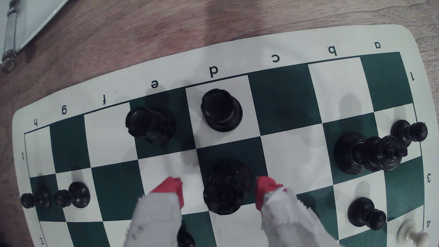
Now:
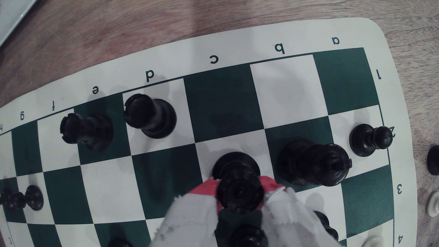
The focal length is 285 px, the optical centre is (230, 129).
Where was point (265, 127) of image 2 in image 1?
[322, 122]
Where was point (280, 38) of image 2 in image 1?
[332, 41]
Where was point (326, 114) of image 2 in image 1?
[372, 111]
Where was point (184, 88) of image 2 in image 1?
[249, 85]
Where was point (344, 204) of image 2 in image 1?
[386, 191]
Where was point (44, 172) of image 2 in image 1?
[92, 168]
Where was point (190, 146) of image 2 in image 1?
[256, 138]
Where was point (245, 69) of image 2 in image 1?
[304, 69]
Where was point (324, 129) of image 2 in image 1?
[371, 123]
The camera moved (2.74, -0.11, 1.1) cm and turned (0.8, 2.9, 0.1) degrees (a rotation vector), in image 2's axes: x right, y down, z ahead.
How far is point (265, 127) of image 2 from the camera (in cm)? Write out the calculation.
In image 1: (322, 122)
Lens distortion: too large to triangulate
Depth ~ 14.9 cm
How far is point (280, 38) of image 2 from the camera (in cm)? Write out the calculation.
In image 1: (332, 41)
Lens distortion: too large to triangulate
Depth ~ 15.4 cm
